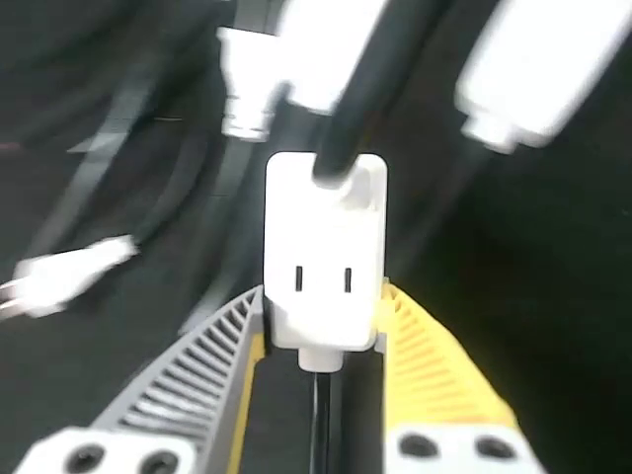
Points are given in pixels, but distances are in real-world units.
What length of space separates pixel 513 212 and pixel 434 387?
0.093 metres

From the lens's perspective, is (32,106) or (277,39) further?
(32,106)

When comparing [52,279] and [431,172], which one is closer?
[431,172]

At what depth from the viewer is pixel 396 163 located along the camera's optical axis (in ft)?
0.565

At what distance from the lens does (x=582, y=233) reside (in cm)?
15.4

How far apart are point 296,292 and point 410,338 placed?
32mm

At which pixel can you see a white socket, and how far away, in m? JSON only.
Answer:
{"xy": [325, 238], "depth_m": 0.119}

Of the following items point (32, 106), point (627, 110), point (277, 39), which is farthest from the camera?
point (32, 106)

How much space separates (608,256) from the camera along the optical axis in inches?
5.93

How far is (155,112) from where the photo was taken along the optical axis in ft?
0.654

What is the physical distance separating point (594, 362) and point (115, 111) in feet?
0.707

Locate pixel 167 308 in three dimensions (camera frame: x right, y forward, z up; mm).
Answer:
(-60, 183, -29)

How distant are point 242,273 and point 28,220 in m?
0.107

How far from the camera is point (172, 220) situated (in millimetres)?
189

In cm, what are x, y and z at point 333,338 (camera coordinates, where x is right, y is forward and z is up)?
(0.5, 12.0, -2.7)

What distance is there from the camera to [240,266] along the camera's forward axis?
0.179 metres

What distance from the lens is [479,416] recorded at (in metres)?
0.081

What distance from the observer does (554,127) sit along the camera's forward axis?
161 millimetres
